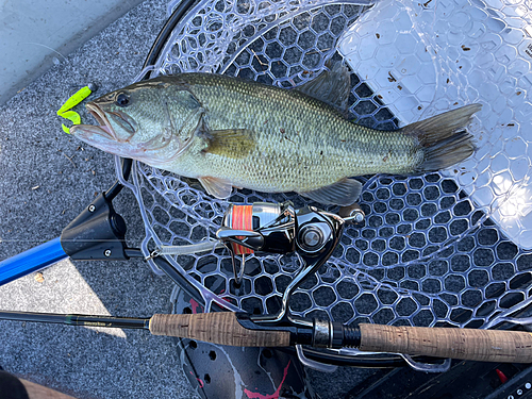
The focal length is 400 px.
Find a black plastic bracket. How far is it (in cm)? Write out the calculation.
Pixel: (96, 233)
Edges: (67, 254), (120, 216)
Size in the image = √((120 - 67)² + (254 - 216)²) = 65 px
True size ≈ 6.1 cm
Depth = focal length × true size / size in the image = 400 × 6.1 / 65 = 37.5 cm
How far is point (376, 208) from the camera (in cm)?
42.8
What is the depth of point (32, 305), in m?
0.49
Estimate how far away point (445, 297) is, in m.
0.43
